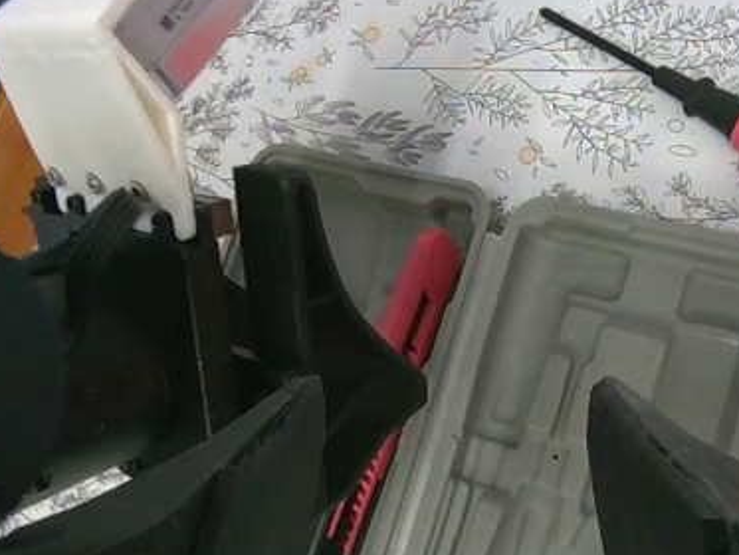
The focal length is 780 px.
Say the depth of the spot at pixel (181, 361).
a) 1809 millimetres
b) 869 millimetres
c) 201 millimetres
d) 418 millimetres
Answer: c) 201 millimetres
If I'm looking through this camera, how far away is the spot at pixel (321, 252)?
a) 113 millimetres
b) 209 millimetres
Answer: b) 209 millimetres
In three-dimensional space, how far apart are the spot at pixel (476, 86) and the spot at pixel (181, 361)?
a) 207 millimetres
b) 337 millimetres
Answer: a) 207 millimetres
